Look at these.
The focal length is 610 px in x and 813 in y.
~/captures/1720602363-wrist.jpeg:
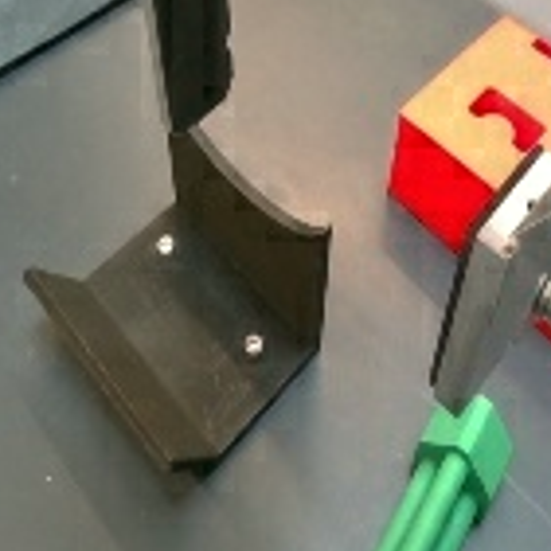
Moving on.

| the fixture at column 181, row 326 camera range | 34.0 centimetres. |
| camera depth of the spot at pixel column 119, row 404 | 28.2 centimetres. |
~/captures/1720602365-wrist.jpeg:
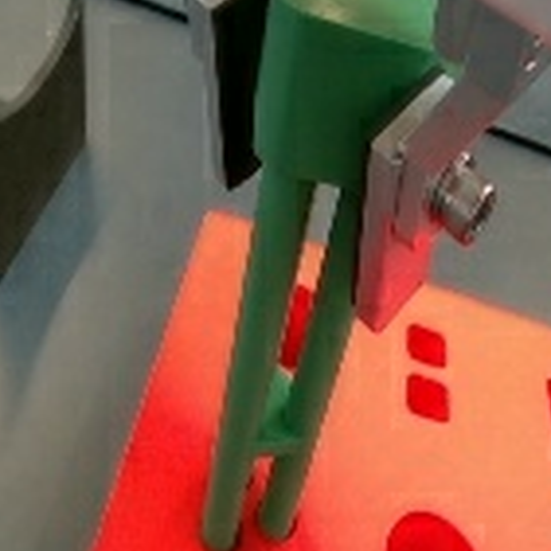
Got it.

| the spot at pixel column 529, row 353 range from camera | 28.5 centimetres. |
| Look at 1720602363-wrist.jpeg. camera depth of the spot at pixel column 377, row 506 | 29.6 centimetres. |
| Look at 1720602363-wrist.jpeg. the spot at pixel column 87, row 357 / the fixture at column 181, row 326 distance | 6.0 centimetres. |
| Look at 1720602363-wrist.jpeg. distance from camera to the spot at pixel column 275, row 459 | 30.8 centimetres. |
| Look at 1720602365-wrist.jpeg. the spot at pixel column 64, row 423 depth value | 27.3 centimetres. |
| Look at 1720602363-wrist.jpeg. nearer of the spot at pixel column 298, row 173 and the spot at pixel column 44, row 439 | The spot at pixel column 44, row 439. |
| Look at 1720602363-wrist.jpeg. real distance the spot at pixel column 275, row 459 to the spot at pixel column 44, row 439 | 11.9 centimetres. |
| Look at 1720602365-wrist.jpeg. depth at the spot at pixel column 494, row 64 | 9.4 centimetres. |
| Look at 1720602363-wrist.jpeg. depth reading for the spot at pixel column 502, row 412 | 32.2 centimetres. |
